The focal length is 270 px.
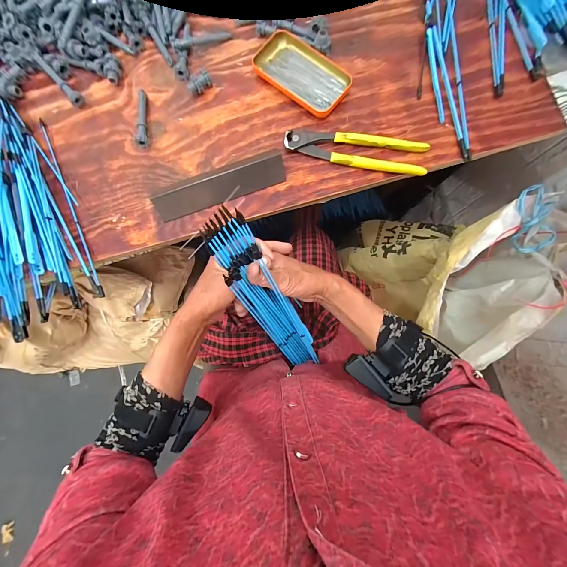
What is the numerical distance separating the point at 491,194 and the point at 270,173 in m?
0.819

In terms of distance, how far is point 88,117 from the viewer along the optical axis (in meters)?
0.439

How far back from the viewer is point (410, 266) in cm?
65.1

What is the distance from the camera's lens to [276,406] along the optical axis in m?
0.318

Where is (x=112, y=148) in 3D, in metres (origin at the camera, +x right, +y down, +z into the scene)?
(-0.270, -0.214, 0.427)

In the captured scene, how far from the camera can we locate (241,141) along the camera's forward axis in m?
0.415

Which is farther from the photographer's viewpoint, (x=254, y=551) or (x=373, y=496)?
(x=373, y=496)

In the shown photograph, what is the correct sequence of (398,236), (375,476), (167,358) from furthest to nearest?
(398,236) → (167,358) → (375,476)

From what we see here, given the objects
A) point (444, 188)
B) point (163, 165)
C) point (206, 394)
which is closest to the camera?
point (163, 165)

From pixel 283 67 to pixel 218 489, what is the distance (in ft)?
1.805

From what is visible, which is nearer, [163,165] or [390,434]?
[390,434]

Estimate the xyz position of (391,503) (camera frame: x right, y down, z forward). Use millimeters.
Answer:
(72, 147, 180)

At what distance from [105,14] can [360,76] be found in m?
0.419

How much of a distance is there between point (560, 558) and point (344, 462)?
12.4 centimetres

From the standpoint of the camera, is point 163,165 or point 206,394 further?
point 206,394

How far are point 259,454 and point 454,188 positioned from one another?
1100mm

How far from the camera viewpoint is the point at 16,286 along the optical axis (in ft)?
1.292

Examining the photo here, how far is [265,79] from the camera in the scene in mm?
426

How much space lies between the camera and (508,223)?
0.492m

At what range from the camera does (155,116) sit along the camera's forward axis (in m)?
0.430

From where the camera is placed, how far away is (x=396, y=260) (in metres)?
0.676

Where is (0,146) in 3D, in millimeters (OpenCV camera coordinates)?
(-417, -202, 397)

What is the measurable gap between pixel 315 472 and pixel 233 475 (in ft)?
0.219
